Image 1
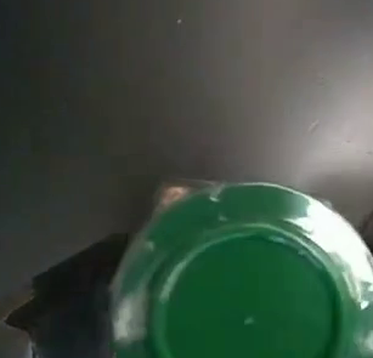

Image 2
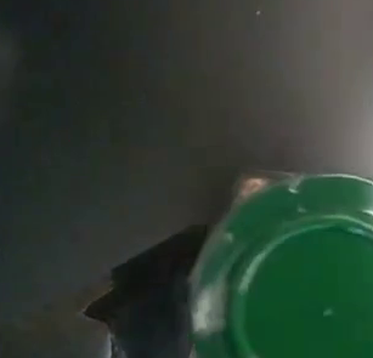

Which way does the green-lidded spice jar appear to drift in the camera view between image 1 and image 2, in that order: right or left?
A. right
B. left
A.

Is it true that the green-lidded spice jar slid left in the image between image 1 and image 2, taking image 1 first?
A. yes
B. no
B.

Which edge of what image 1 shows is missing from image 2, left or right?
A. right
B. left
A.

